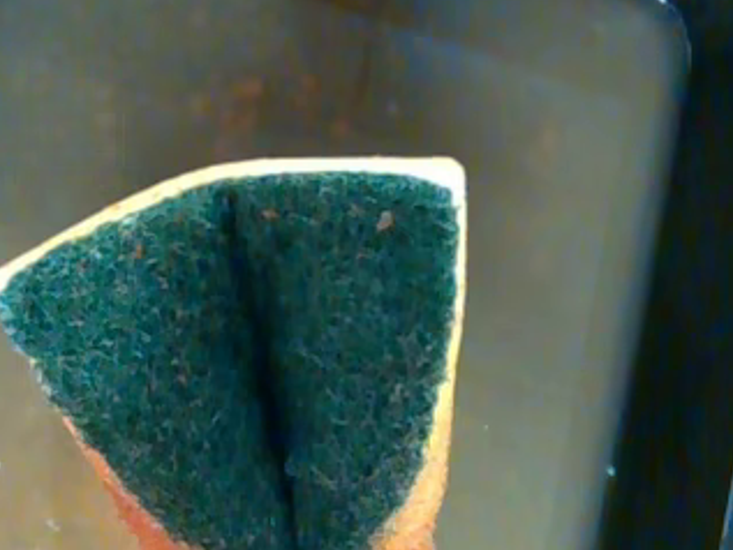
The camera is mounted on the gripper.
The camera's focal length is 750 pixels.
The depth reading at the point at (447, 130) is 185 millimeters.
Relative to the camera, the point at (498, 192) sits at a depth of 188 millimeters.
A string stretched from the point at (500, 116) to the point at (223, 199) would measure 123 millimeters.
